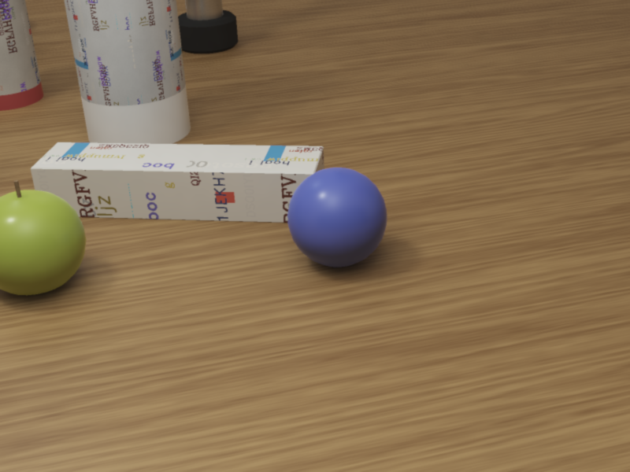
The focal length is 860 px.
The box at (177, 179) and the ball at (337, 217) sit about 140 mm from each other.
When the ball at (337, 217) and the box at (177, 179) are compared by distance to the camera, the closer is the ball.
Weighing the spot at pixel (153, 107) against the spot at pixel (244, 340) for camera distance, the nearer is the spot at pixel (244, 340).
